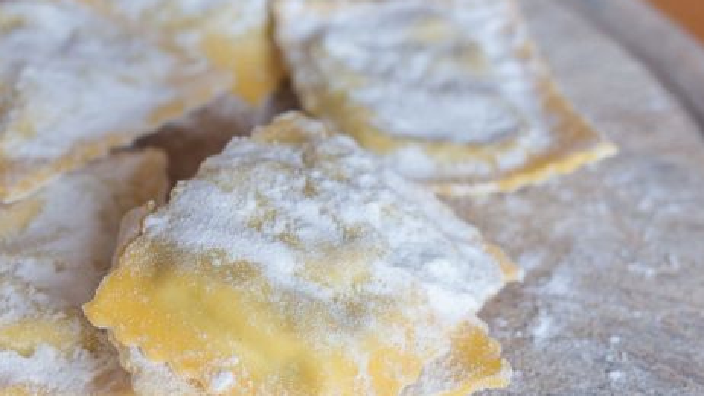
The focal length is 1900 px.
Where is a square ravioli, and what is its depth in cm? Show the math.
Location: (297, 288)
Edges: (84, 306), (517, 273)
Size in the image = √((517 - 84)² + (306 - 273)²) = 434 px
True size ≈ 8.0 cm
Distance from the camera = focal length · true size / size in the image = 1900 · 8.0 / 434 = 35.0 cm
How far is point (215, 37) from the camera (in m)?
0.443
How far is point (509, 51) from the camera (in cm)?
43.8
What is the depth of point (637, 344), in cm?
37.9
